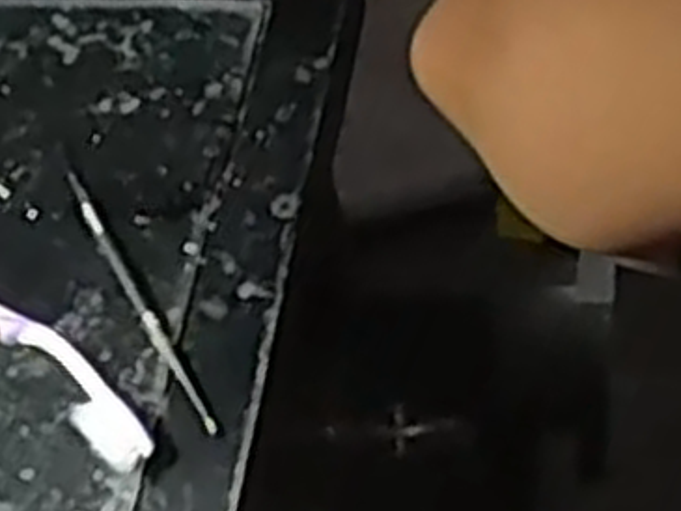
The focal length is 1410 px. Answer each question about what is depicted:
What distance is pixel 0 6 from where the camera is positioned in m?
0.640

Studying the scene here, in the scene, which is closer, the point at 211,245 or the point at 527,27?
the point at 527,27

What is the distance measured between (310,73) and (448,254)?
153mm

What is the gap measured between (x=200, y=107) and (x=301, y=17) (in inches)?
2.47

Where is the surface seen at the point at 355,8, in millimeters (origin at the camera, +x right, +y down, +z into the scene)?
(7, -104, 605)

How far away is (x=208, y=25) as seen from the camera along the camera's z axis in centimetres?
61.3

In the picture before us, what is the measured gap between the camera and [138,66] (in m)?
0.601

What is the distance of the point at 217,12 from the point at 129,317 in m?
0.164

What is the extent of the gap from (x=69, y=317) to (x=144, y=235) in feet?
0.151

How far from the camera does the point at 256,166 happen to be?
1.837 feet

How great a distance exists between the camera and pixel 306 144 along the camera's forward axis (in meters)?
0.563

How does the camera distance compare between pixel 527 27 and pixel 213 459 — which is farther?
pixel 213 459

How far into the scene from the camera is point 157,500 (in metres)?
0.470

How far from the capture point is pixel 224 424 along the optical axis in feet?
1.596

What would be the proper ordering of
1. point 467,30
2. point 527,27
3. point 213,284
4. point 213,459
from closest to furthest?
1. point 527,27
2. point 467,30
3. point 213,459
4. point 213,284

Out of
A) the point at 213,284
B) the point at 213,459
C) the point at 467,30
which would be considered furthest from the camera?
the point at 213,284

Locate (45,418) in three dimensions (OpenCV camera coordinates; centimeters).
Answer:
(-10.3, 5.7, 49.4)

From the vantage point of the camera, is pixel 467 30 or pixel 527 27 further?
pixel 467 30

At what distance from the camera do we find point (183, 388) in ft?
1.627

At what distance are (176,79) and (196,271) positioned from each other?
0.331 ft

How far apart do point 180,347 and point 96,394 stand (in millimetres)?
35

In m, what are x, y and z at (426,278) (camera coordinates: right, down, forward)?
(0.043, 0.012, 0.704)

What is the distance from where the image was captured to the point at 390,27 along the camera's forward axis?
32.65 inches
